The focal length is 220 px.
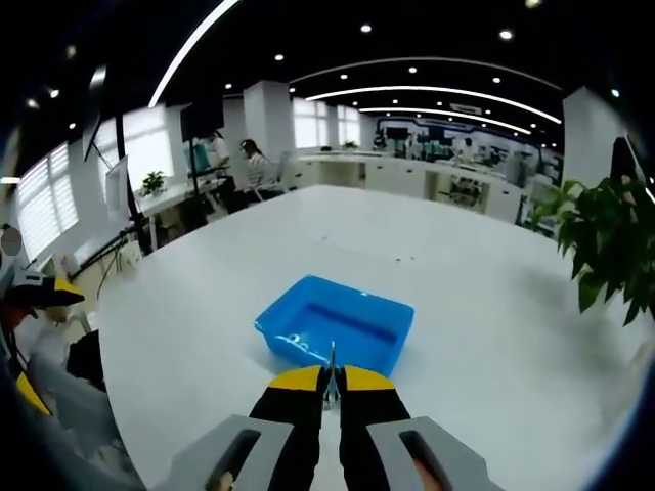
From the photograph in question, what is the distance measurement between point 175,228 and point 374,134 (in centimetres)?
529.1

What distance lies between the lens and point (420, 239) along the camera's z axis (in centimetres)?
53.4

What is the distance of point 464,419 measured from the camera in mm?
159

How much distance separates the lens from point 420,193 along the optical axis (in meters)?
2.25

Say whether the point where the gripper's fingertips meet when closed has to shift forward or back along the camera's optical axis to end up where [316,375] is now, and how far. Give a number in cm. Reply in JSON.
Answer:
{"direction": "back", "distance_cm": 3.7}

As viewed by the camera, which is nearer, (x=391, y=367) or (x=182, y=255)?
(x=391, y=367)

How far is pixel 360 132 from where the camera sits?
5.22m

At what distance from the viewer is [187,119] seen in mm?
1262

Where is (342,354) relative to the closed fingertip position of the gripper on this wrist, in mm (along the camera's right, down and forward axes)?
(11, 56, 134)

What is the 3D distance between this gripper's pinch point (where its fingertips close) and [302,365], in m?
0.14

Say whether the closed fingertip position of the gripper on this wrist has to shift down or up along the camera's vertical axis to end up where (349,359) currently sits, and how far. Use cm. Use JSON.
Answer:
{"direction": "down", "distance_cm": 6.1}

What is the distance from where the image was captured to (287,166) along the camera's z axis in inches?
89.32

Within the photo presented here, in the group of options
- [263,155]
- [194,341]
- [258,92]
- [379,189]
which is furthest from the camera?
[258,92]

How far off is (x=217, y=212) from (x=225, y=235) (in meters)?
1.81

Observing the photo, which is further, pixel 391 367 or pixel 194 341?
pixel 194 341

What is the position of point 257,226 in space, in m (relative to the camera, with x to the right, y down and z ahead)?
(-0.233, -0.113, 0.659)

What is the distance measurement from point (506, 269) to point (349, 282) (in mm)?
391

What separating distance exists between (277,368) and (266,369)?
15mm

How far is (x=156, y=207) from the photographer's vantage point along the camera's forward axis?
1.48 meters

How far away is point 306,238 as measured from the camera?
1.839 ft

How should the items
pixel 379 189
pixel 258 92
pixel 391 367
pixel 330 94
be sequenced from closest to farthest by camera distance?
pixel 391 367
pixel 379 189
pixel 258 92
pixel 330 94

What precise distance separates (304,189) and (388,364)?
101.3cm

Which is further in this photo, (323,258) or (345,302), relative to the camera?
(323,258)

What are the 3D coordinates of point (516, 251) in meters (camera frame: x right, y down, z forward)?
(0.556, -0.033, 0.470)

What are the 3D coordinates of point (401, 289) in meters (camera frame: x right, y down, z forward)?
(0.127, 0.050, 0.369)

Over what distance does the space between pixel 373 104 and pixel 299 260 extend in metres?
6.12

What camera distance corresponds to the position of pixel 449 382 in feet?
0.68
